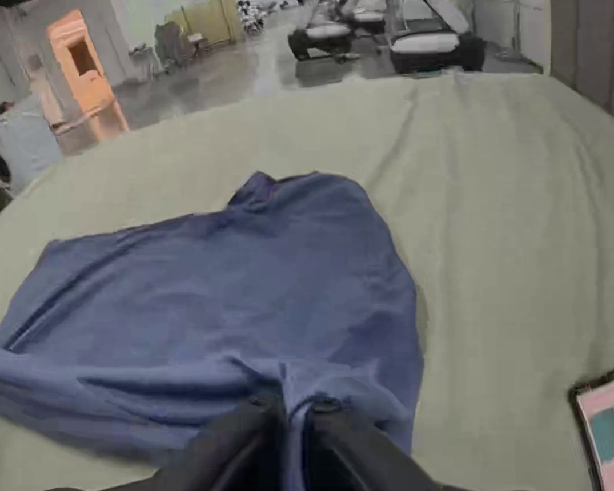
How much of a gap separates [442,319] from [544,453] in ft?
0.50

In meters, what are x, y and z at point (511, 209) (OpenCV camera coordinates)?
(0.264, -0.046, 0.366)

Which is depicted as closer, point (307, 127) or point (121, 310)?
point (121, 310)

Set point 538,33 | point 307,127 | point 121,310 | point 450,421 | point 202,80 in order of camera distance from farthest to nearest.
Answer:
point 202,80 → point 538,33 → point 307,127 → point 121,310 → point 450,421

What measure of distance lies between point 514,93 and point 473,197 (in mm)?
502

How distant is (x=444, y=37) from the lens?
183.6 cm

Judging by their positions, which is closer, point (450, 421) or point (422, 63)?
point (450, 421)

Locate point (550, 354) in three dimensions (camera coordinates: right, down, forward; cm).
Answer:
(21.8, 9.6, 22.6)

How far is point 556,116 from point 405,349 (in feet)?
2.12

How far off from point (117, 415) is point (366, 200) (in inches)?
13.89

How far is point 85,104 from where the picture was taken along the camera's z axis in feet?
19.41

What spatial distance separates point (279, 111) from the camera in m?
0.81

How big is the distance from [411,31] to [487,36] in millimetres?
1546

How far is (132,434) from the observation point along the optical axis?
193 mm

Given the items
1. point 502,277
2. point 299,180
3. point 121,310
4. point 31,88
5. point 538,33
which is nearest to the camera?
point 502,277

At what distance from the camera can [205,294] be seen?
34.8 centimetres

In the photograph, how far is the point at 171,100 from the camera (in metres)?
3.64

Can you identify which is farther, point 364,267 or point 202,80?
point 202,80

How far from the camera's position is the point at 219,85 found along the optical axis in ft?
11.53

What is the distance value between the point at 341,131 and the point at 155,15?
25.772 feet

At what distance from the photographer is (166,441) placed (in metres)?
0.18

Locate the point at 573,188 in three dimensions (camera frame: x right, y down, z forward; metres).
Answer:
(0.392, -0.085, 0.367)

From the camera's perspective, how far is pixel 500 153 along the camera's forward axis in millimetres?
462
